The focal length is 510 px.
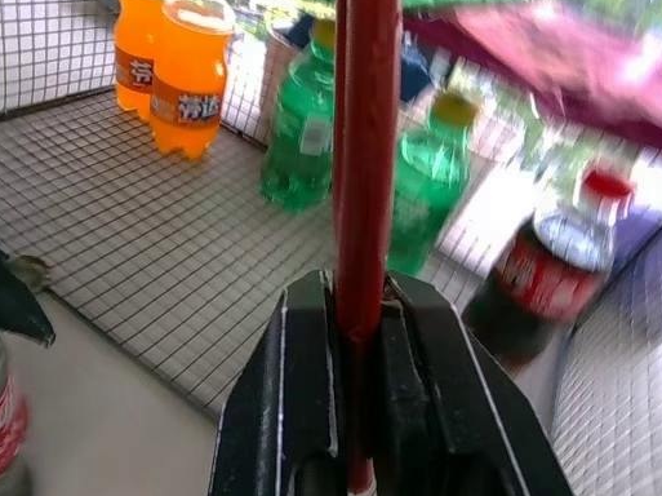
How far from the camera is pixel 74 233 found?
1.073 feet

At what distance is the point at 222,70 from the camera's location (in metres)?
0.386

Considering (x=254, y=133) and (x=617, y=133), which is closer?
(x=617, y=133)

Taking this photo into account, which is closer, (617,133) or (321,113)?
(617,133)

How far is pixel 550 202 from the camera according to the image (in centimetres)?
30.7

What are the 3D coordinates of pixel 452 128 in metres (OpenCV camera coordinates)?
(0.071, -0.070, 0.303)

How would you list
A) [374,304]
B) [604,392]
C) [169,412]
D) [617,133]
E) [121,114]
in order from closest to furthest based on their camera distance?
[374,304], [617,133], [169,412], [604,392], [121,114]

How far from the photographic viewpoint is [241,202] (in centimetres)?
40.2

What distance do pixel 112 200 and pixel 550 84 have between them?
0.300 m

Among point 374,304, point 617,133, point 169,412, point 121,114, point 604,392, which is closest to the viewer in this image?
point 374,304

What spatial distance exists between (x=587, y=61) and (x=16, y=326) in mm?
245

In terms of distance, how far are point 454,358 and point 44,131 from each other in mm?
431

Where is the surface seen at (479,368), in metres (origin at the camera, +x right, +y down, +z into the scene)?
(0.019, 0.015, 0.066)

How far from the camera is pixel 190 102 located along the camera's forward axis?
0.379 meters

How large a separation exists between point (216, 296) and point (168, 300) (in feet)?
0.098

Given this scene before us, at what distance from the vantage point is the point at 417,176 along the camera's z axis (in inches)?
12.15

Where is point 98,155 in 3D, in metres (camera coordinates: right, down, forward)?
(-0.186, -0.074, 0.397)

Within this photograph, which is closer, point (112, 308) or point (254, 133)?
point (112, 308)

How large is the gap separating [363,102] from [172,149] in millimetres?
381

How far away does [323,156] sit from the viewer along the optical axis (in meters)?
0.367

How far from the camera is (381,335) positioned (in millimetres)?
71

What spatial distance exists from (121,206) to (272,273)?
0.122 meters

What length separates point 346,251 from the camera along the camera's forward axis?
67mm
